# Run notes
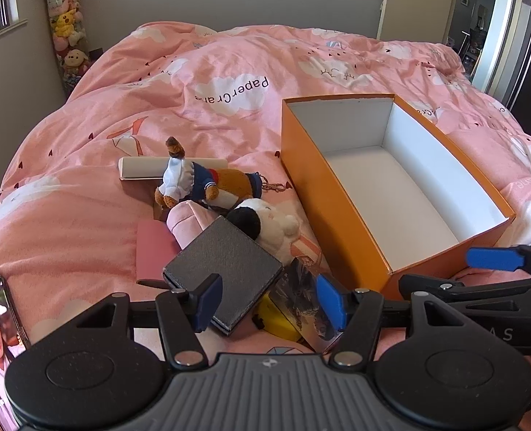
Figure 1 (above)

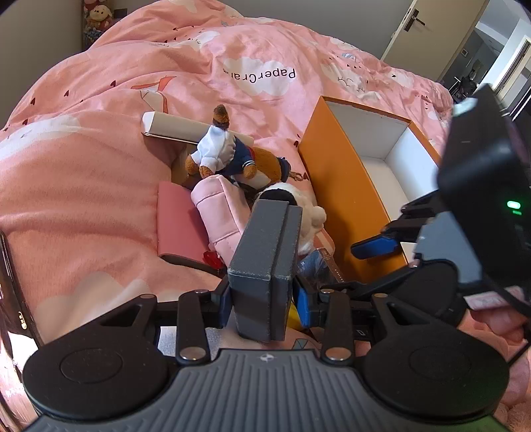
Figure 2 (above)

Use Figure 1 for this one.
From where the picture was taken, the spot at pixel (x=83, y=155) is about 32 cm away.
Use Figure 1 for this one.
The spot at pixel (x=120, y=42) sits 62 cm from the camera.
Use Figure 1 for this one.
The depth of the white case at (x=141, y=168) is 31 cm.
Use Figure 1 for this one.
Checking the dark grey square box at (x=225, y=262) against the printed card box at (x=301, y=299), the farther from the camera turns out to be the printed card box.
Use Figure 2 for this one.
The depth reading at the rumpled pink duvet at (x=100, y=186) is 17 cm.
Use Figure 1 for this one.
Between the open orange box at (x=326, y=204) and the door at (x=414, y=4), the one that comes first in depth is the open orange box.
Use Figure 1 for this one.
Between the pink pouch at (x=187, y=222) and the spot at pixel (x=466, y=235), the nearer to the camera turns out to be the pink pouch at (x=187, y=222).
